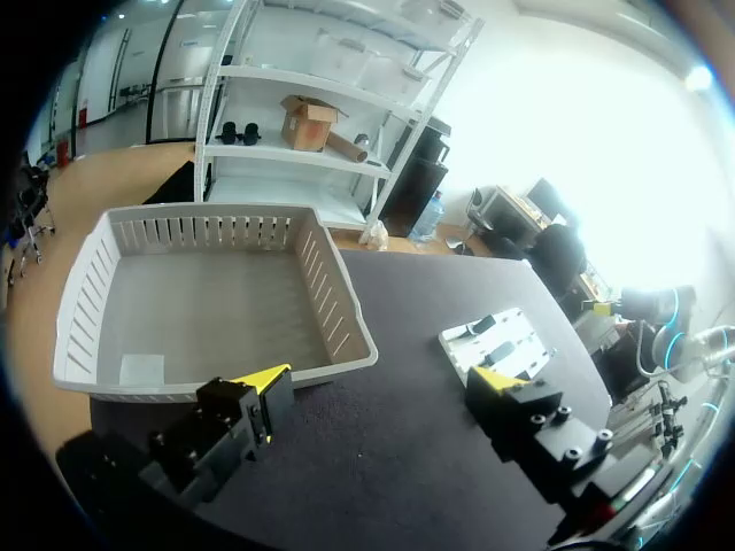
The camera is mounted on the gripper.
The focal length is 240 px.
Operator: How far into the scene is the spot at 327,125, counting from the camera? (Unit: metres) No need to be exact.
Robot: about 1.06 metres
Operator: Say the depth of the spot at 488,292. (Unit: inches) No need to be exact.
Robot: about 21 inches
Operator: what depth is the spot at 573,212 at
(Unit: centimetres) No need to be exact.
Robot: about 191 centimetres
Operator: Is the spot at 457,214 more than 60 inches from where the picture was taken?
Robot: yep
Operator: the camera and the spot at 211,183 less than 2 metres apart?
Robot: yep
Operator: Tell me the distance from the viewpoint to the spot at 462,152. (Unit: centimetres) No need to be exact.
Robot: about 190 centimetres
